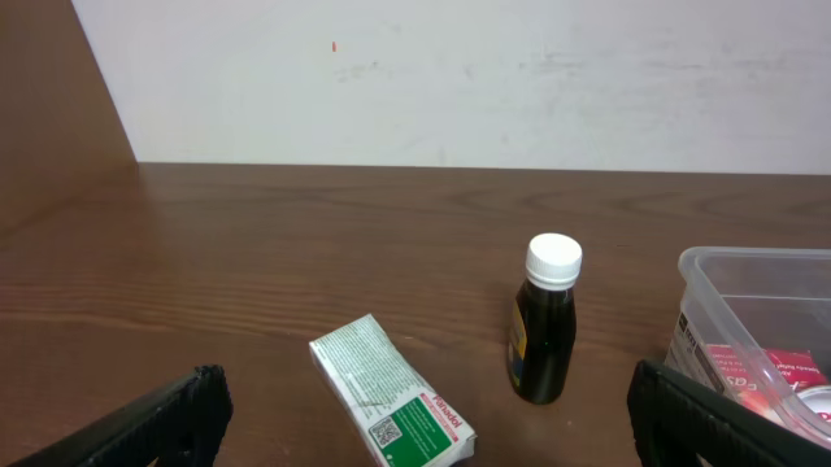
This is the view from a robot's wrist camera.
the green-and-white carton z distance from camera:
22.8 centimeters
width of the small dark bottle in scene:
3.6 centimeters
